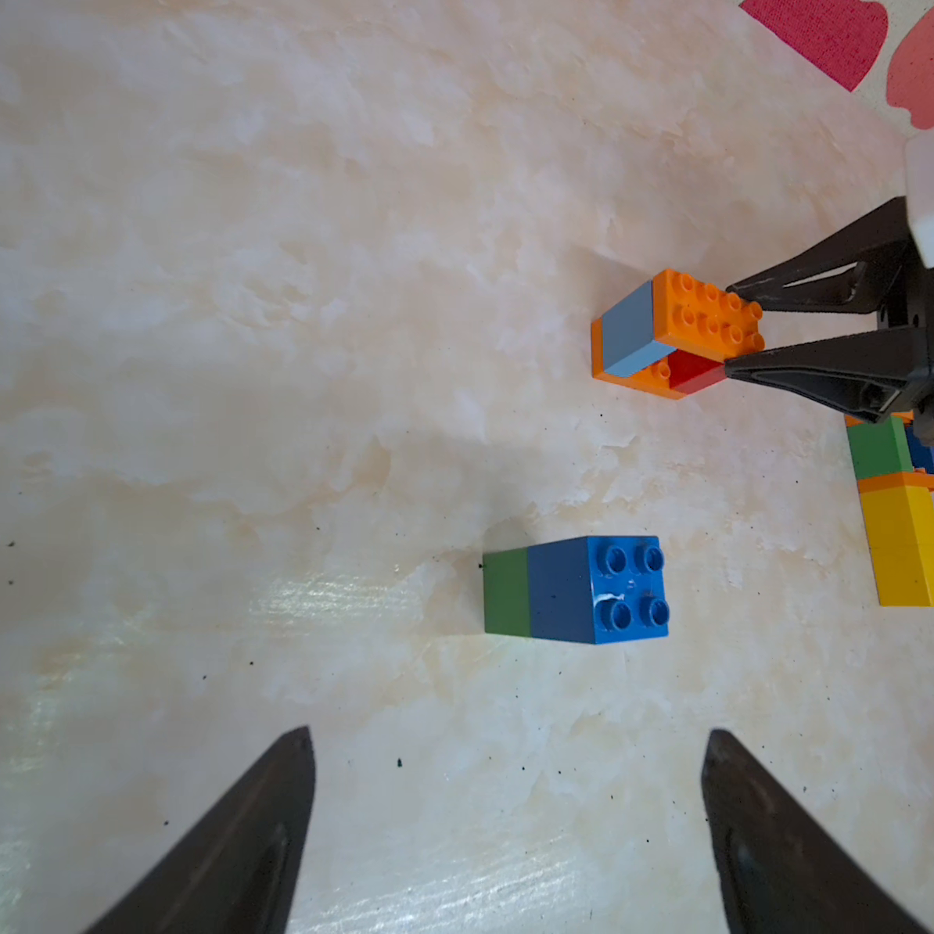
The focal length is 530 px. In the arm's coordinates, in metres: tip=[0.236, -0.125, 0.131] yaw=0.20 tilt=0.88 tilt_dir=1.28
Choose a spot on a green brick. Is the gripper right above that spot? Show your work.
Green brick: at (505, 567)
Spot straight below the gripper: (349, 682)
Error right in the picture: about 0.055 m
Error up in the picture: about 0.040 m
Picture right, in the arm's axes = (cos(yaw), sin(yaw)) = (cos(0.20), sin(0.20)) = (0.980, 0.199)
Picture up, in the arm's axes = (-sin(yaw), cos(yaw)) = (-0.199, 0.980)
Move = error right * picture right + error up * picture up = 0.055 * (0.980, 0.199) + 0.040 * (-0.199, 0.980) = (0.046, 0.050) m
Target = tip + move = (0.236, -0.125) + (0.046, 0.050) = (0.282, -0.075) m
Length of the move = sqrt(0.046^2 + 0.050^2) = 0.068 m
Lined up (within 0.02 m)? 0.068 >= 0.02, so no
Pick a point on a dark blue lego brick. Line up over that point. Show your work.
Dark blue lego brick: at (594, 576)
Spot straight below the gripper: (349, 682)
Error right in the picture: about 0.056 m
Error up in the picture: about 0.034 m
Picture right, in the arm's axes = (cos(yaw), sin(yaw)) = (cos(0.20), sin(0.20)) = (0.980, 0.199)
Picture up, in the arm's axes = (-sin(yaw), cos(yaw)) = (-0.199, 0.980)
Move = error right * picture right + error up * picture up = 0.056 * (0.980, 0.199) + 0.034 * (-0.199, 0.980) = (0.048, 0.044) m
Target = tip + move = (0.236, -0.125) + (0.048, 0.044) = (0.284, -0.081) m
Length of the move = sqrt(0.048^2 + 0.044^2) = 0.065 m
Lined up to begin with (within 0.02 m)? 0.065 >= 0.02, so no
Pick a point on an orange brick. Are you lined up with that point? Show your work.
Orange brick: at (703, 322)
Spot straight below the gripper: (349, 682)
Error right in the picture: about 0.139 m
Error up in the picture: about 0.147 m
Picture right, in the arm's axes = (cos(yaw), sin(yaw)) = (cos(0.20), sin(0.20)) = (0.980, 0.199)
Picture up, in the arm's axes = (-sin(yaw), cos(yaw)) = (-0.199, 0.980)
Move = error right * picture right + error up * picture up = 0.139 * (0.980, 0.199) + 0.147 * (-0.199, 0.980) = (0.107, 0.172) m
Target = tip + move = (0.236, -0.125) + (0.107, 0.172) = (0.343, 0.047) m
Length of the move = sqrt(0.107^2 + 0.172^2) = 0.203 m
Lined up (within 0.02 m)? 0.203 >= 0.02, so no
